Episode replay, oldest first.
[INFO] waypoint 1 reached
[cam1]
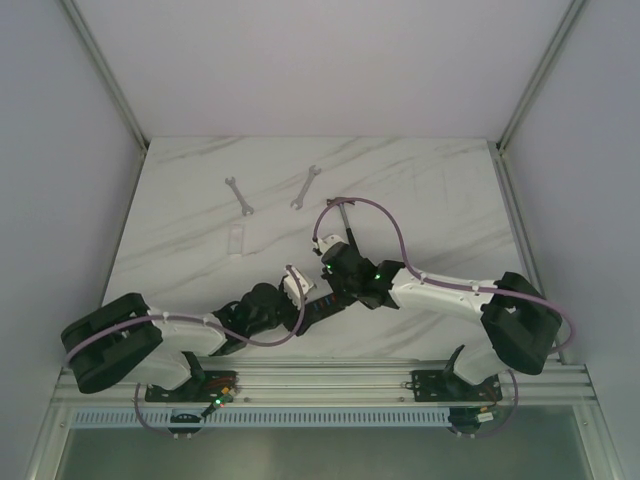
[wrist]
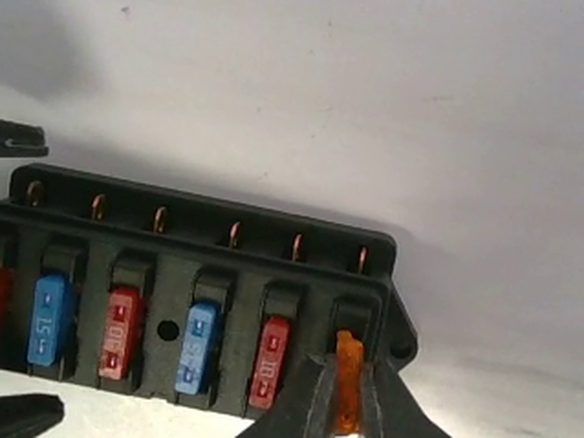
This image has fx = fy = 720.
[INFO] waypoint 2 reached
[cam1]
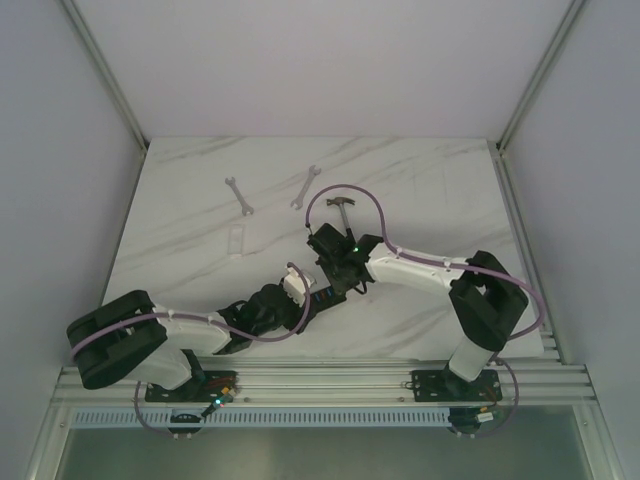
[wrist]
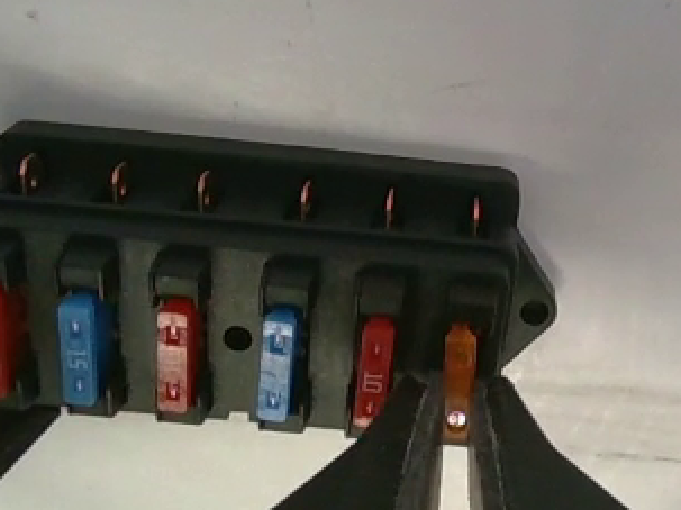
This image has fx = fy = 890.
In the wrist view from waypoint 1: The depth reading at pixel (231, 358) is 0.158 m.
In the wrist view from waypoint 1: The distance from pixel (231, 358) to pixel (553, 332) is 0.078 m.
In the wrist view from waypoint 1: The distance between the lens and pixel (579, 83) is 0.158 m.
